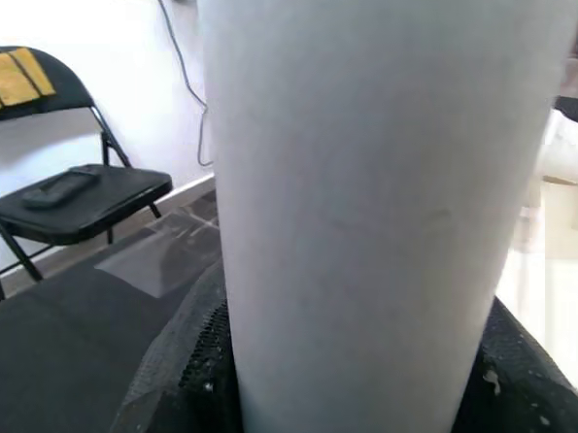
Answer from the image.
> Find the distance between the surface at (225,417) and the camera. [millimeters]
61 mm
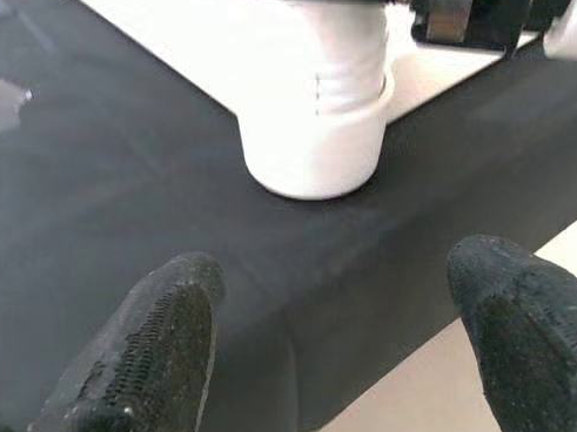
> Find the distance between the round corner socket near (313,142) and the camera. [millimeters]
181 mm
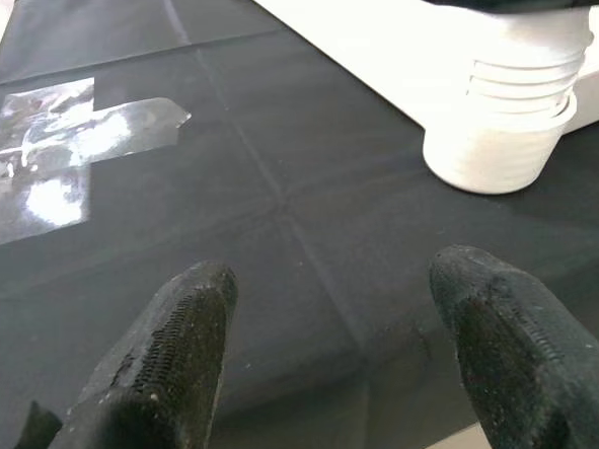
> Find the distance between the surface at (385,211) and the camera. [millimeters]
205 mm
